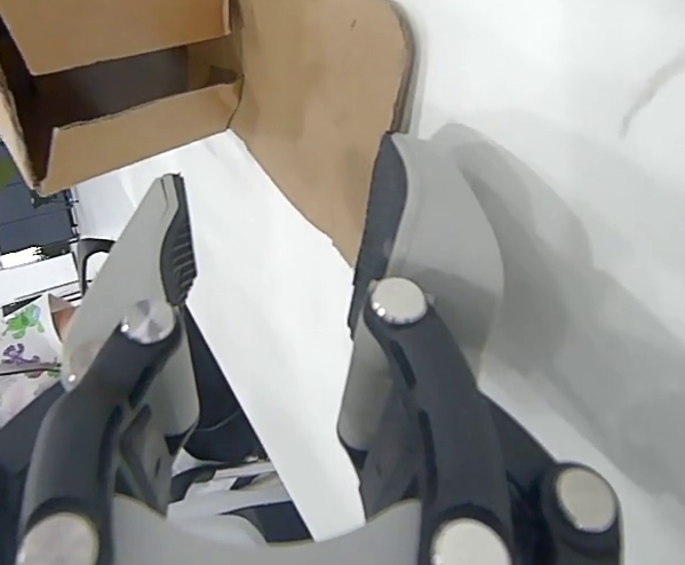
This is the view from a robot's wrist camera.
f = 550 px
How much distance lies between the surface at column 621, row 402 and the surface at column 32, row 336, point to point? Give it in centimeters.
95.2
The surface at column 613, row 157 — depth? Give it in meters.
0.074
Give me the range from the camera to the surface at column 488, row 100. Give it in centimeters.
8.9
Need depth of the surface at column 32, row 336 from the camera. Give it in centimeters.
86.7
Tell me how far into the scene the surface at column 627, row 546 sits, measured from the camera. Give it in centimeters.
10.3
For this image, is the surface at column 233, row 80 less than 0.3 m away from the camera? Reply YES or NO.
YES.
